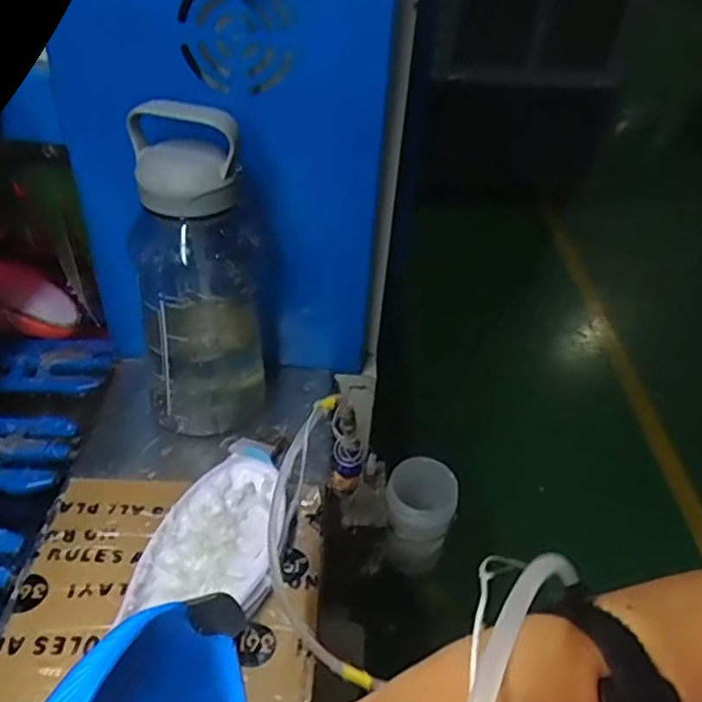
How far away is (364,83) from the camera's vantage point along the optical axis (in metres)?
0.53

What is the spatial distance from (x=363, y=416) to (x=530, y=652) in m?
0.57

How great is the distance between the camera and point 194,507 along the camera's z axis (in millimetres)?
543

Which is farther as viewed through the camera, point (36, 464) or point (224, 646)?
point (36, 464)

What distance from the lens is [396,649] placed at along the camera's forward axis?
3.999ft

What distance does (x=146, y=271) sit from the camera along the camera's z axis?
533 millimetres

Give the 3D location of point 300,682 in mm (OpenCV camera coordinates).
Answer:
(-37, 240, 463)

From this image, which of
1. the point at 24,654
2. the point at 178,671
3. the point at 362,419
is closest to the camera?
the point at 178,671

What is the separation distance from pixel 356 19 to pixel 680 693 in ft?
1.58

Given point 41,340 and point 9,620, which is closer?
point 9,620

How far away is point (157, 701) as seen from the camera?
0.22 meters

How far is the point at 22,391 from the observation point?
0.75 metres

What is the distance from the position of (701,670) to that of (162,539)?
396 millimetres

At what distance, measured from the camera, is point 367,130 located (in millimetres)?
554

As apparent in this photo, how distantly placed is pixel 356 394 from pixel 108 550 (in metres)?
0.34

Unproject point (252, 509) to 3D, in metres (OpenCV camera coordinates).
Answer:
(-0.082, 0.133, 0.539)

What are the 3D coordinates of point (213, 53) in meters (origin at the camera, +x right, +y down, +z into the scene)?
(-0.114, -0.246, 0.531)

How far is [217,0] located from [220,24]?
0.063ft

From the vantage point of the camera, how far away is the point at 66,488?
588mm

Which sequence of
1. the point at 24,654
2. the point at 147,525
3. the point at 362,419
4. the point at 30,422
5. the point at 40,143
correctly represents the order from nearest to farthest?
the point at 24,654 < the point at 147,525 < the point at 40,143 < the point at 30,422 < the point at 362,419

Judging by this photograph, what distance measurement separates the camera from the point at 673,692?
0.733 ft

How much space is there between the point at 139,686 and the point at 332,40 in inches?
18.78

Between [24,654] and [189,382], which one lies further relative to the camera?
[189,382]
